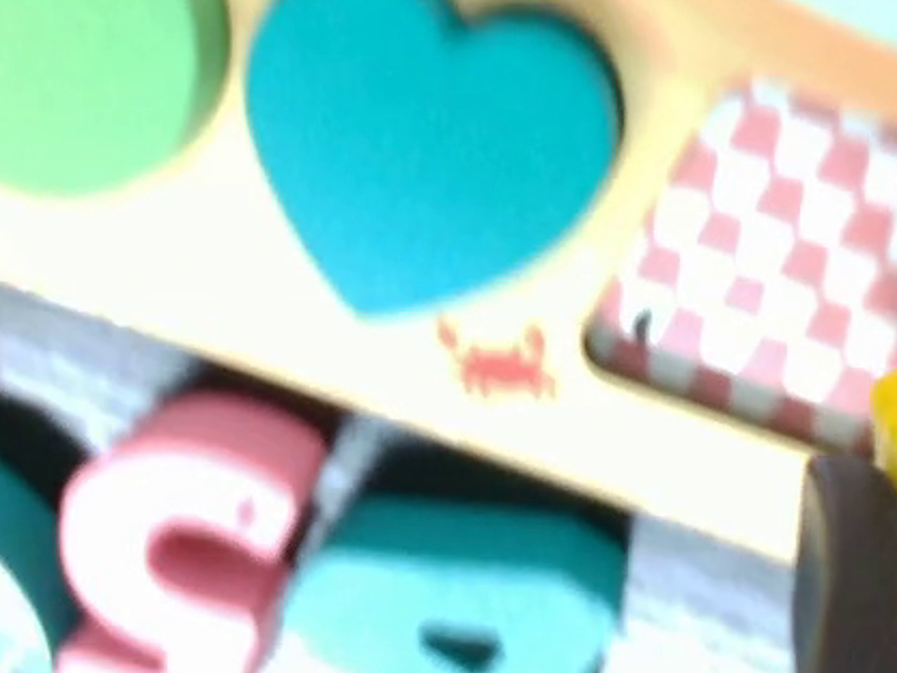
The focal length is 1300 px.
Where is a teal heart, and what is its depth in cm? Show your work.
Location: (433, 145)
Endpoints: (273, 188), (585, 32)
Size in the image = √((585 - 273)² + (188 - 32)²) = 349 px
True size ≈ 3.2 cm
Depth = focal length · true size / size in the image = 1300 · 3.2 / 349 = 11.9 cm
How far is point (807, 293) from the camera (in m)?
0.13
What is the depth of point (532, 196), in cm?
11.5
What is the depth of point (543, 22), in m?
0.11
